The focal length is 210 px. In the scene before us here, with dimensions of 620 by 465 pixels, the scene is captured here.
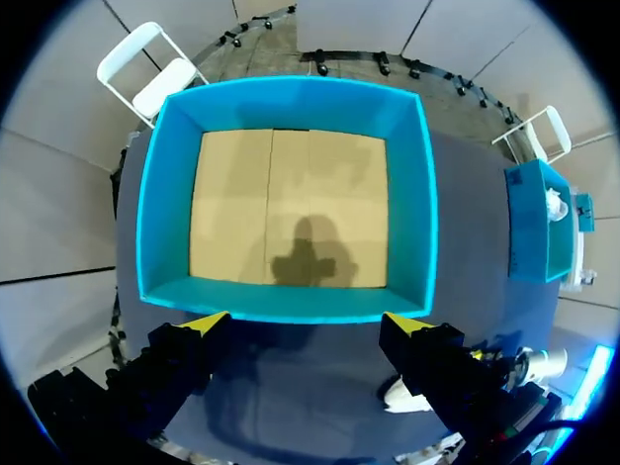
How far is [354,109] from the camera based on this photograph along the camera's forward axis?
276 mm

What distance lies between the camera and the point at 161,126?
0.213 m

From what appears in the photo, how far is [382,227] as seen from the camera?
0.352 meters

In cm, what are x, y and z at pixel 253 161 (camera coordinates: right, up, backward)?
(-9.9, 12.5, -34.5)

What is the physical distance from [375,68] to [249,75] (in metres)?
0.950

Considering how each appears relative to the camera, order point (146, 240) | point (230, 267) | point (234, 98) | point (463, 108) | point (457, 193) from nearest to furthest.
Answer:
point (146, 240) → point (234, 98) → point (230, 267) → point (457, 193) → point (463, 108)

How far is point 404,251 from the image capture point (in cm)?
28.9

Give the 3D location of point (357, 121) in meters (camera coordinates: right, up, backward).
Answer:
(0.080, 0.187, -0.310)

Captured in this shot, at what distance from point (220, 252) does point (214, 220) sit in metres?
0.058

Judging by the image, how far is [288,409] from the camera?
1.101ft

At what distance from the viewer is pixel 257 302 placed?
0.817 ft

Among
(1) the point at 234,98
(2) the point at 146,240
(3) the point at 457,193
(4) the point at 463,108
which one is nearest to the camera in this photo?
(2) the point at 146,240

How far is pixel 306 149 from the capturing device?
0.350 meters

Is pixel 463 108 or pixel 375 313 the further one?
pixel 463 108

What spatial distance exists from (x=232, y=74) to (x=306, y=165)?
142.2 centimetres

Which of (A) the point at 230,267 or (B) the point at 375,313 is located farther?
(A) the point at 230,267

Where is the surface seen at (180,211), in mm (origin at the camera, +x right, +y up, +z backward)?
(-218, 37, -304)

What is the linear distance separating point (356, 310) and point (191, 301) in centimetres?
20.2

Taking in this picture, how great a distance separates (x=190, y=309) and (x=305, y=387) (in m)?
0.292

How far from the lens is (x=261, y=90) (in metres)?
0.235

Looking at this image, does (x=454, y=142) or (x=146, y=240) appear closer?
(x=146, y=240)

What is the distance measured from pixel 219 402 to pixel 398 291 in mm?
458

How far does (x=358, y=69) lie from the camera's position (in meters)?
1.194
